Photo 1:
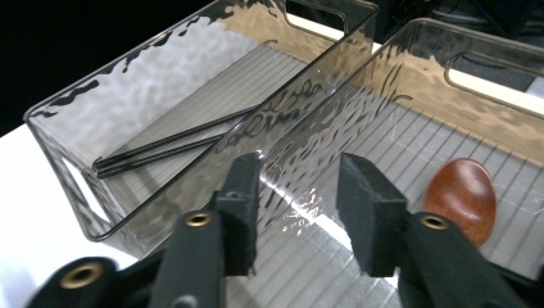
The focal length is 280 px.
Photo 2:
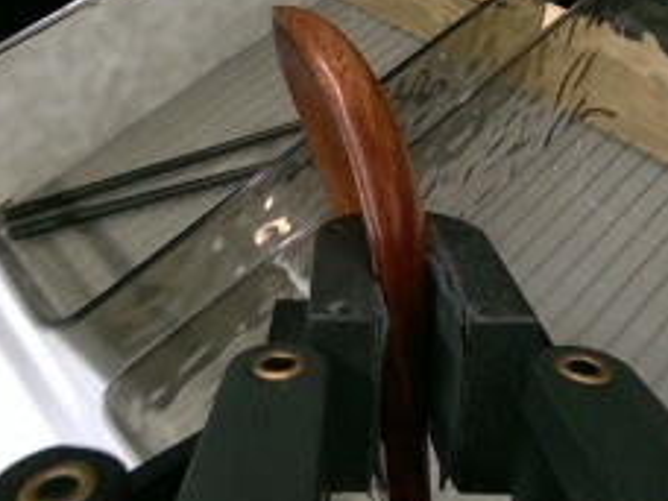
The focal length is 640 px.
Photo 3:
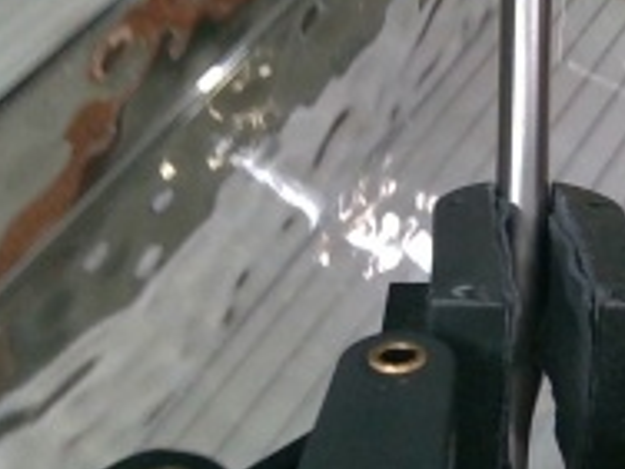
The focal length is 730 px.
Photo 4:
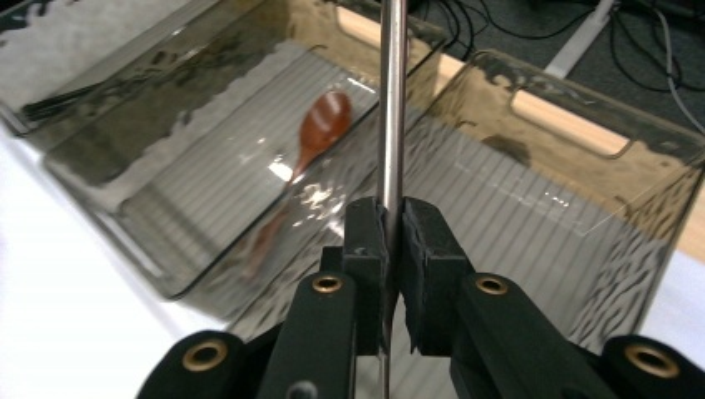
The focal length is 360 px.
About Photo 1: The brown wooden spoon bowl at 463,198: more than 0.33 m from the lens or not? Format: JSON {"result": false}
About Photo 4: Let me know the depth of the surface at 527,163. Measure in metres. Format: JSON {"result_m": 0.294}
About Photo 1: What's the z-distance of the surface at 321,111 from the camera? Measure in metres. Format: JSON {"result_m": 0.177}
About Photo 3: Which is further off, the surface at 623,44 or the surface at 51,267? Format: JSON {"result": "surface at 623,44"}
